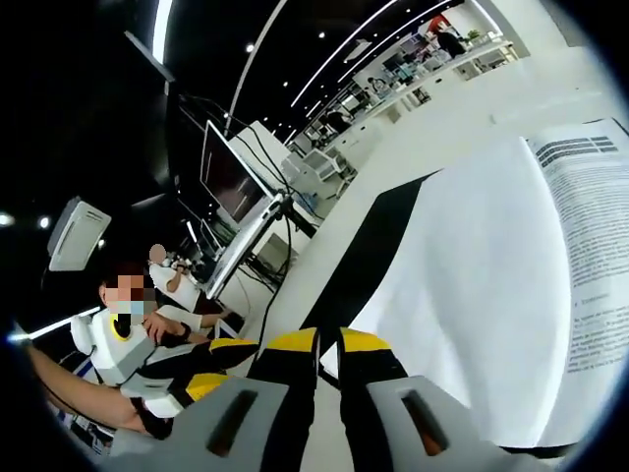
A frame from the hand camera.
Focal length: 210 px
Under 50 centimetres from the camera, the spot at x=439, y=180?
yes
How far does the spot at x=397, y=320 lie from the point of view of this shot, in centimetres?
16.5 centimetres
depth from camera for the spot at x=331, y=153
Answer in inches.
119.7 inches
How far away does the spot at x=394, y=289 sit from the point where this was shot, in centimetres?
19.5 centimetres
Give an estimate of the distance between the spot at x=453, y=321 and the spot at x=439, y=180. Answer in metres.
0.216 metres
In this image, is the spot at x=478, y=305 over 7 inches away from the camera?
no
